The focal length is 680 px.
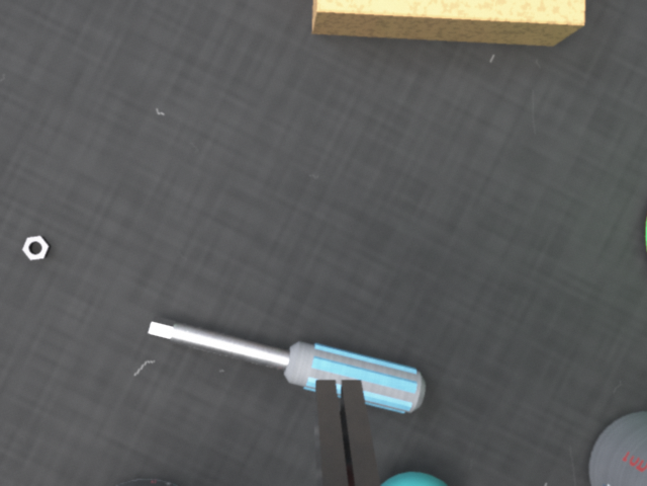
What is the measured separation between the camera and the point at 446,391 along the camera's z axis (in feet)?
1.03

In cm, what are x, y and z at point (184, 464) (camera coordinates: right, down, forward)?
(-6.3, 10.0, 30.5)

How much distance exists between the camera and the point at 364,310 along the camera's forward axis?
31.2 cm

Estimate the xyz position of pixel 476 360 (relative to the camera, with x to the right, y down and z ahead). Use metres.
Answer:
(0.071, 0.054, 0.317)

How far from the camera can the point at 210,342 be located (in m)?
0.29

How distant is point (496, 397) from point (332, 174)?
0.13 m

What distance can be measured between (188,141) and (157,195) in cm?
2.9

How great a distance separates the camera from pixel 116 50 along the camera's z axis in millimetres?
302

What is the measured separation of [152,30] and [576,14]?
183 mm

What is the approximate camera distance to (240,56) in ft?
1.01

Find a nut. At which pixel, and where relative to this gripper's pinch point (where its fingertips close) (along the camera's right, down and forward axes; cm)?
(29, 247), offset (-13.3, -3.0, 16.1)

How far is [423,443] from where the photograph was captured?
31.5 centimetres

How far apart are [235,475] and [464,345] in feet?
0.40

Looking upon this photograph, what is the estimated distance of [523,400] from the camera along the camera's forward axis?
31.9 cm

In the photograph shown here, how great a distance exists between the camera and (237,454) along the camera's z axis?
12.10 inches

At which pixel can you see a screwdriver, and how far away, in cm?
(307,363), 29.1 cm
